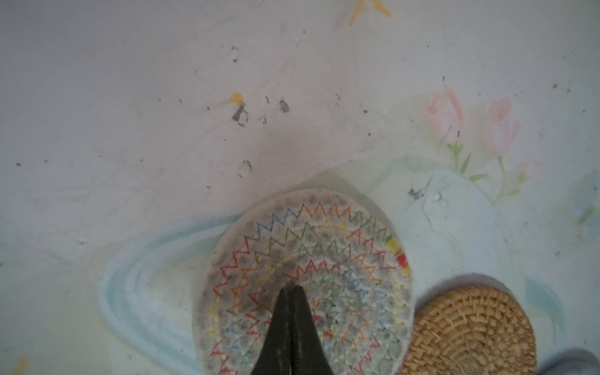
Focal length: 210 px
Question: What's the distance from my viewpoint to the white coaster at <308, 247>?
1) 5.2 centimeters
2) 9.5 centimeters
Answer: 2) 9.5 centimeters

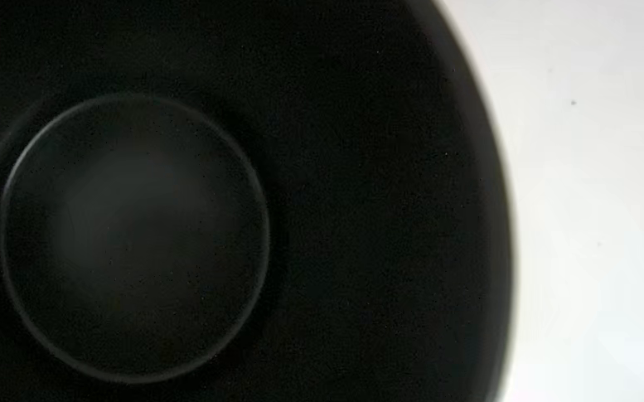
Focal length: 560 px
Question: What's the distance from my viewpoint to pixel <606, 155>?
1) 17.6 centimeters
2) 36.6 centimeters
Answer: 1) 17.6 centimeters

